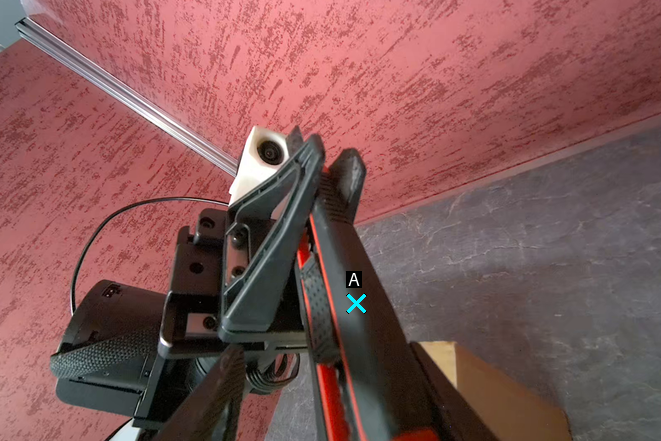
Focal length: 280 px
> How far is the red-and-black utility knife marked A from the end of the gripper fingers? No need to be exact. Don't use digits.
Three centimetres.
